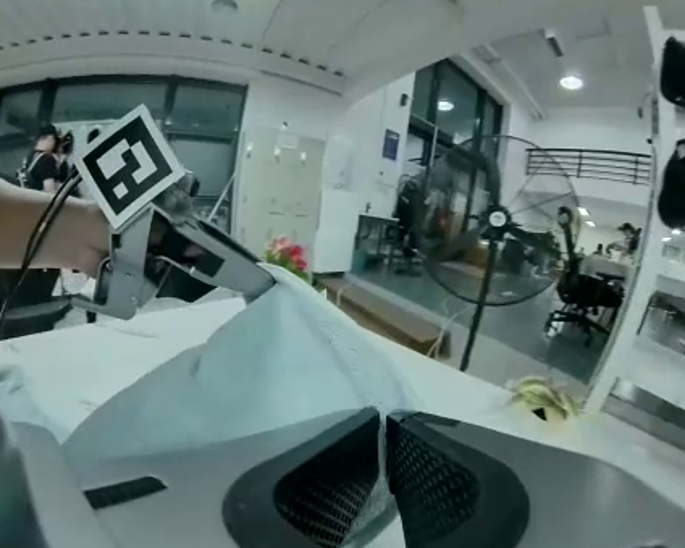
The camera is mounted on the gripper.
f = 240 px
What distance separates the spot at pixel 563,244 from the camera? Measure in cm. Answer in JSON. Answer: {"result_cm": 78.9}
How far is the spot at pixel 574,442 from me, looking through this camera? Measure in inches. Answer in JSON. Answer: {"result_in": 6.8}
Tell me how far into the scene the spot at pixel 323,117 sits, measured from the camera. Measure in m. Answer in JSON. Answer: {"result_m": 2.979}
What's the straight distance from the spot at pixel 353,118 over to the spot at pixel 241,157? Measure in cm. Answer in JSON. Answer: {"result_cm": 170.4}
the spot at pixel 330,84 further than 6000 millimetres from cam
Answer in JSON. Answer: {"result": false}
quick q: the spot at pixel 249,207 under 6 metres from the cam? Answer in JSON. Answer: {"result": true}
